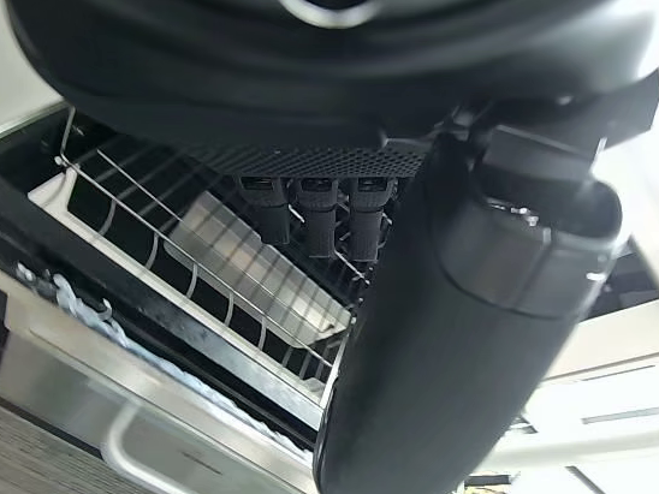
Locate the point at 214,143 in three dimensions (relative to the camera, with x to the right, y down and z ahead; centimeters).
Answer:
(-2.0, -1.8, 6.5)

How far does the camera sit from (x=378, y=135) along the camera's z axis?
0.060m

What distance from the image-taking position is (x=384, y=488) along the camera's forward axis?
84 millimetres

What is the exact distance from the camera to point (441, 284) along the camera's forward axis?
56 mm

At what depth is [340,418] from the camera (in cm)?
8.3

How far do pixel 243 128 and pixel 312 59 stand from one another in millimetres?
18

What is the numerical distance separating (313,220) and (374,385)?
0.369 feet

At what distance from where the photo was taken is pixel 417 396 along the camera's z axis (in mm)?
68

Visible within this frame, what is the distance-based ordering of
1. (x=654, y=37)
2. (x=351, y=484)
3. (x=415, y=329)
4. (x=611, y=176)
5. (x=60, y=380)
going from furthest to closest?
(x=611, y=176) → (x=60, y=380) → (x=351, y=484) → (x=415, y=329) → (x=654, y=37)

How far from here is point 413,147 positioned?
8.7 centimetres

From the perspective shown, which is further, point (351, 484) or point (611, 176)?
point (611, 176)

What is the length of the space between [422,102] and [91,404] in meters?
0.241

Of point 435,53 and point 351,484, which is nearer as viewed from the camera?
point 435,53

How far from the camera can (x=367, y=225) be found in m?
0.164

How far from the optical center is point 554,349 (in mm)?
59

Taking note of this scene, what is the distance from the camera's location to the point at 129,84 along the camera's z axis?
0.055m

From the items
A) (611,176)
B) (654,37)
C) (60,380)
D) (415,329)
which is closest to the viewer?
(654,37)

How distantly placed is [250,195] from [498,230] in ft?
0.382

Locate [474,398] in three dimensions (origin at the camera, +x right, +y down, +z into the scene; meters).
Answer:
(0.027, 0.028, 0.065)

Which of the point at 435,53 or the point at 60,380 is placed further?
the point at 60,380

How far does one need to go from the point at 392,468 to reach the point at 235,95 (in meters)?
0.080

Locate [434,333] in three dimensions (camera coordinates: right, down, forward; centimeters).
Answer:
(1.8, 1.5, 6.0)
